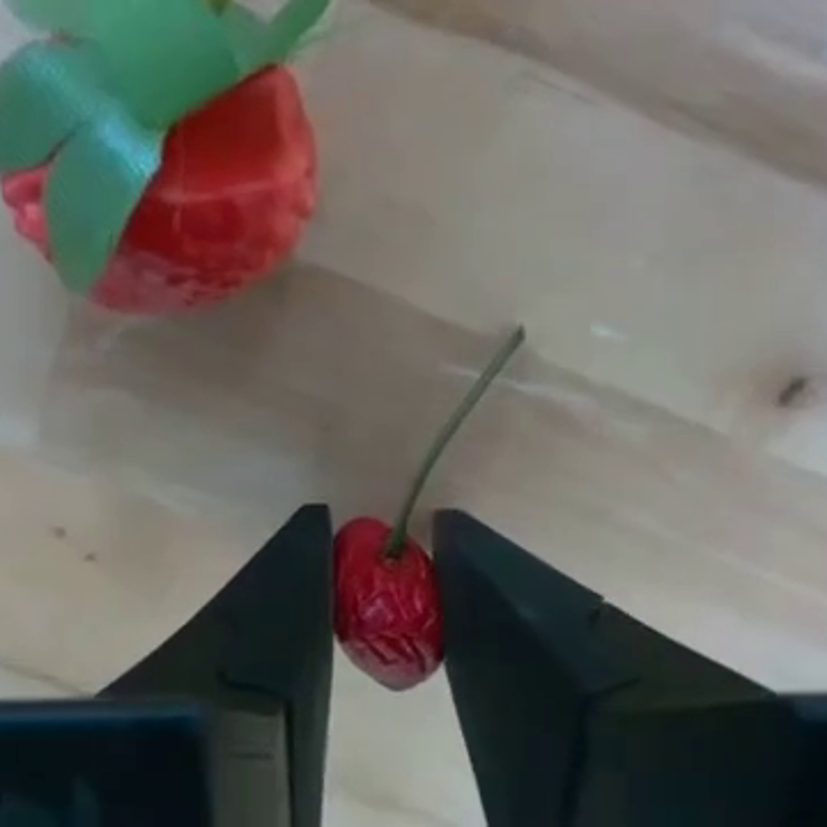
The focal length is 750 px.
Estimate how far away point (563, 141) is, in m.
0.09
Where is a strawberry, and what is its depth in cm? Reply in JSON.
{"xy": [223, 210], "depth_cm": 6.8}
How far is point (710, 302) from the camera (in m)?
0.10
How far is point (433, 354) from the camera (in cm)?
10.1
